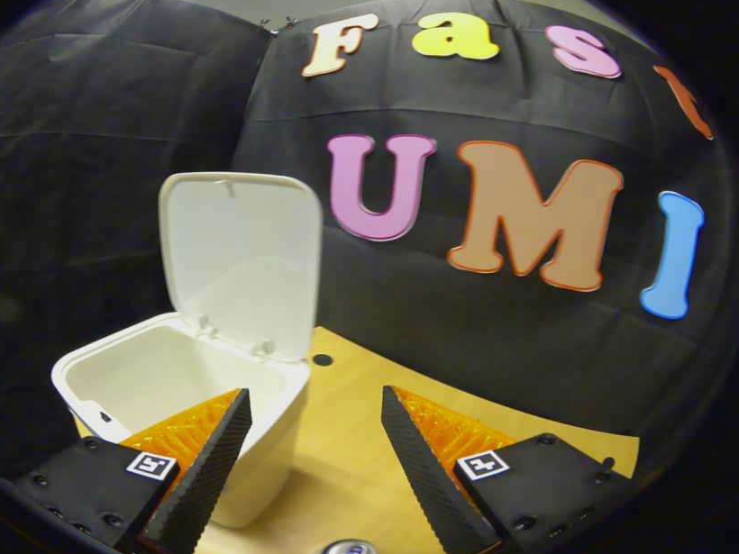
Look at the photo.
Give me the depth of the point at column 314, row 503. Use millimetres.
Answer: 306 mm
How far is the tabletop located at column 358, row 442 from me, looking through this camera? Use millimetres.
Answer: 460 mm
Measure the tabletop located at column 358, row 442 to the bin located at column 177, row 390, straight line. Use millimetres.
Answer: 335 mm
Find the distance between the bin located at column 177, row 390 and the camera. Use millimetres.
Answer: 288 mm
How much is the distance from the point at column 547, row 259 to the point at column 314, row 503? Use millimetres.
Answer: 673 mm
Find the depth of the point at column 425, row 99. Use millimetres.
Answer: 651 mm
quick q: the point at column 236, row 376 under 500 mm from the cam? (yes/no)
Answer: Yes
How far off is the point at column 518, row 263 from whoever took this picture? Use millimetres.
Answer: 608 mm
